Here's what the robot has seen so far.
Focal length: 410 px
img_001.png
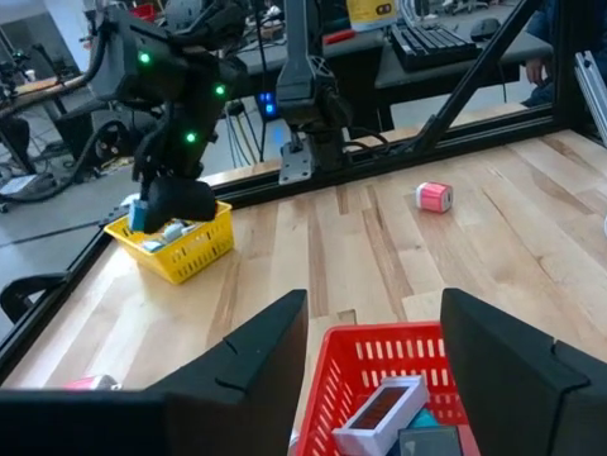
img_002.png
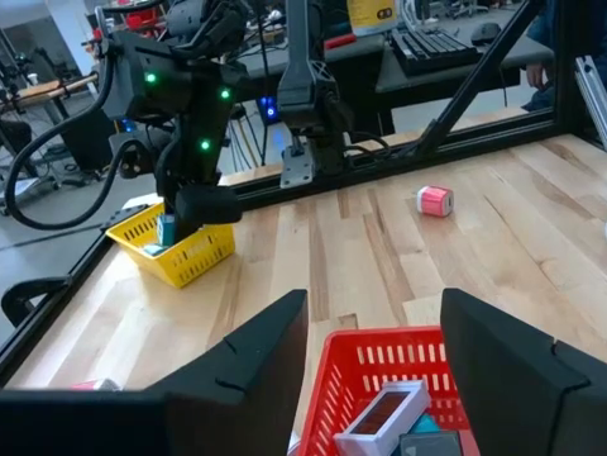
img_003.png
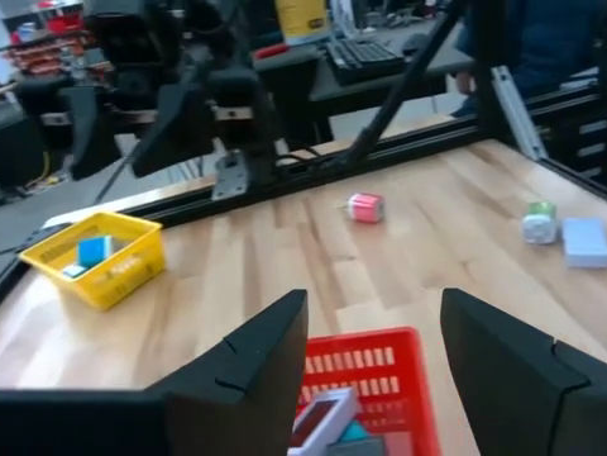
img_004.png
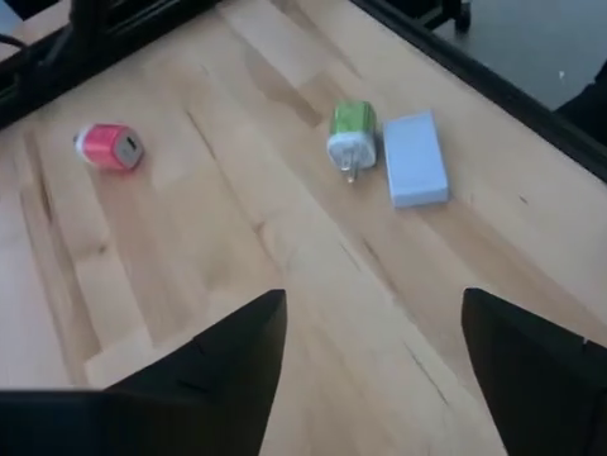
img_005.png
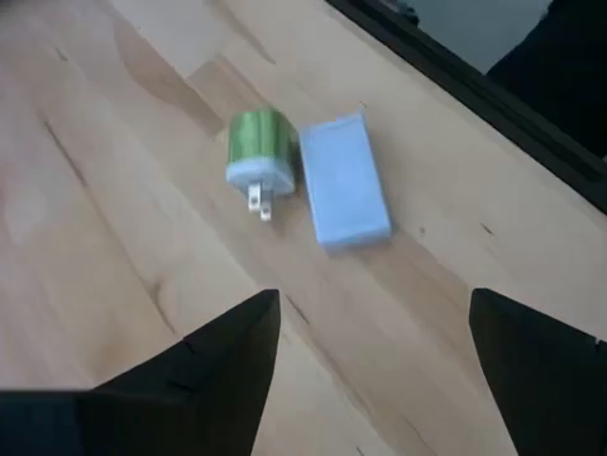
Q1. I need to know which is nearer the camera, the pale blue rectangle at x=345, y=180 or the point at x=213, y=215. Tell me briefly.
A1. Looks like the pale blue rectangle at x=345, y=180.

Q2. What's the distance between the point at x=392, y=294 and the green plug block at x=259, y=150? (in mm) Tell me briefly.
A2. I get 87 mm.

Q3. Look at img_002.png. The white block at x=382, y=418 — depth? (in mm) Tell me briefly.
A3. That's 245 mm.

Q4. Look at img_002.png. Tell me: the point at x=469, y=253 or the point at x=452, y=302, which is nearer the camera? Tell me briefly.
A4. The point at x=452, y=302 is the nearer one.

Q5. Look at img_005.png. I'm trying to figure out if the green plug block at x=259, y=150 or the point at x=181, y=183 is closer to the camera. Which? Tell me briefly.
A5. The green plug block at x=259, y=150 is closer.

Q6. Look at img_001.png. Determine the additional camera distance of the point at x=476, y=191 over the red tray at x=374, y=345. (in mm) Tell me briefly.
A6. The point at x=476, y=191 sits 213 mm further back.

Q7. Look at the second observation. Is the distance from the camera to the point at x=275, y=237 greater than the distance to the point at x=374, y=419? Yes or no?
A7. Yes

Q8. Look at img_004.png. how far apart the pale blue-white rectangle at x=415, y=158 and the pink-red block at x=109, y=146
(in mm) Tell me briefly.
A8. ~219 mm

